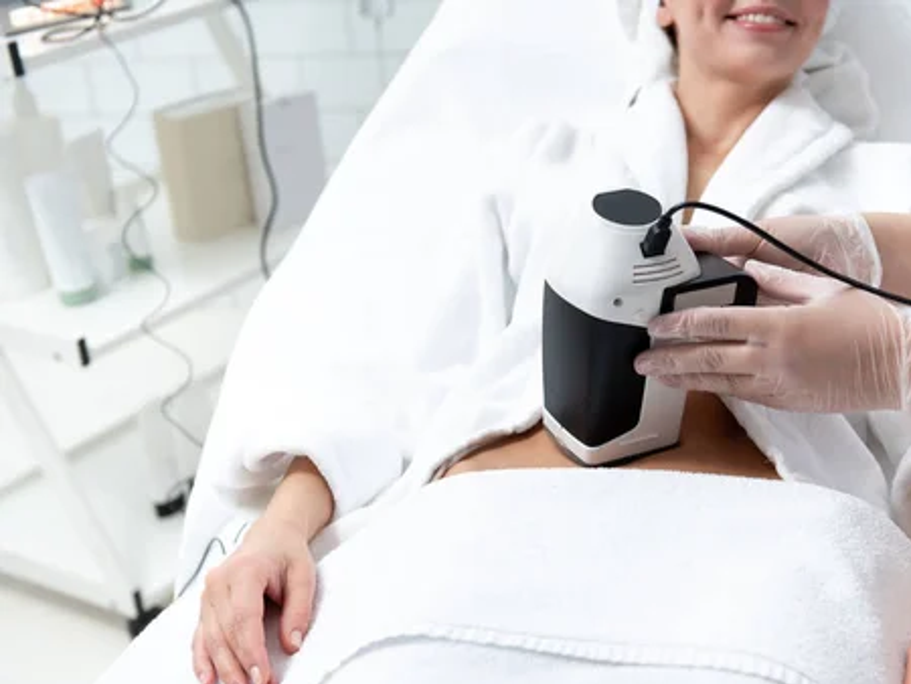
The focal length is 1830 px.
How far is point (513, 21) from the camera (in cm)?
164.8
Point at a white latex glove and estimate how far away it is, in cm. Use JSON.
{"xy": [806, 349], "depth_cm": 120.1}
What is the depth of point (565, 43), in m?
1.638
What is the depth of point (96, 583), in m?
1.879
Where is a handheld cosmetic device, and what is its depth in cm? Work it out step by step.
Pixel: (620, 330)
Edges: (590, 464), (650, 197)
Span in the image = sqrt((650 - 590)**2 + (464 - 197)**2) = 274 px
Physical span ~ 17.9 cm
Depth = focal length * physical span / span in the image = 1830 * 17.9 / 274 = 119.6 cm
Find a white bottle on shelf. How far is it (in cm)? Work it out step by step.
Pixel: (63, 235)
Edges: (47, 173), (81, 304)
Span in the image = sqrt((81 - 47)**2 + (304 - 173)**2) = 135 px
Physical span ~ 13.4 cm
Depth = focal length * physical span / span in the image = 1830 * 13.4 / 135 = 181.6 cm
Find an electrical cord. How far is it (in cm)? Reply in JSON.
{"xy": [853, 282], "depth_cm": 123.7}
